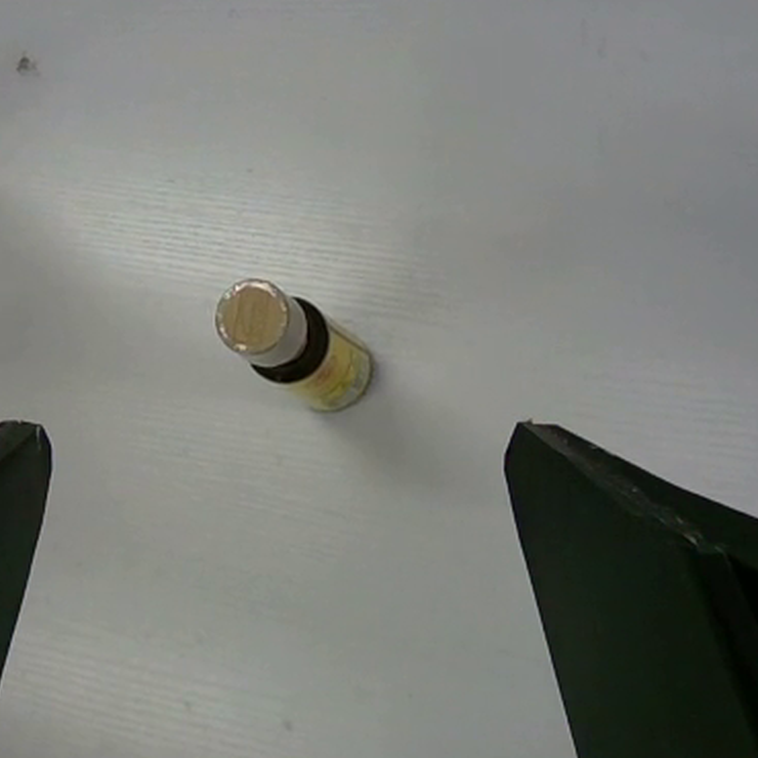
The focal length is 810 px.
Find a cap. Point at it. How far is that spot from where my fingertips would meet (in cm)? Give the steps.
Where the fingertips would meet: at (273, 439), depth ≈ 14.9 cm
Cap: at (261, 320), depth ≈ 28.5 cm
Ahead = object depth - fingertip depth = 28.5 - 14.9 = 13.6 cm
Right of the fingertips ≈ -0.4 cm
Down from the fingertips ≈ -2.3 cm
Straight-line distance = sqrt(ahead^2 + right^2 + down^2) = sqrt(13.6^2 + (-0.4)^2 + (-2.3)^2) = 13.8 cm
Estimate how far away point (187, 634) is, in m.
0.421
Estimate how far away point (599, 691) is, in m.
0.108
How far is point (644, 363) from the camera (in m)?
0.388
